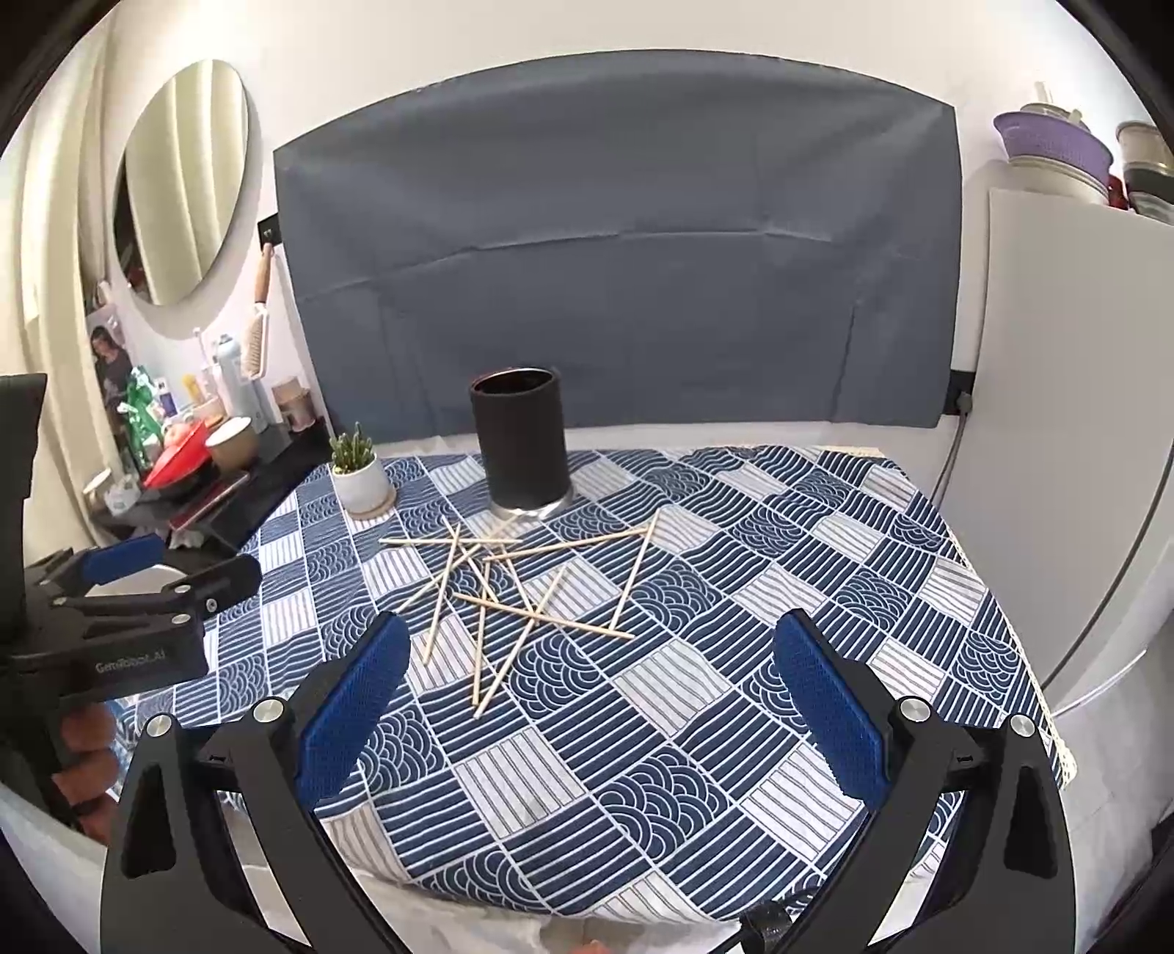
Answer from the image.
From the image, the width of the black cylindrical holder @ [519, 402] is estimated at 10 cm.
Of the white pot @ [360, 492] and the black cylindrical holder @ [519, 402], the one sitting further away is the white pot.
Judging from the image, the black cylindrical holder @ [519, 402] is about 18 cm long.
